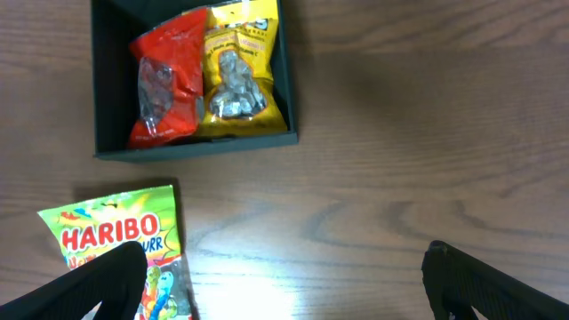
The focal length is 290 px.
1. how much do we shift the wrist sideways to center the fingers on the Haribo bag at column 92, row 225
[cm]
21.2 to the left
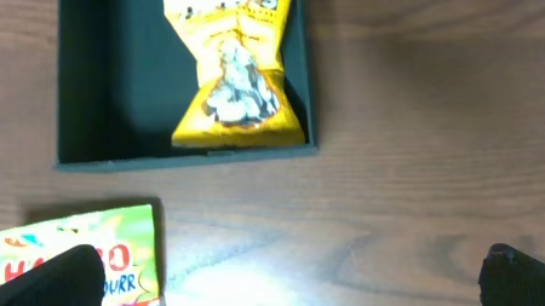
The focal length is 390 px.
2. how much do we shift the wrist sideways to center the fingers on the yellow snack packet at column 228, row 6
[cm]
5.4 to the left
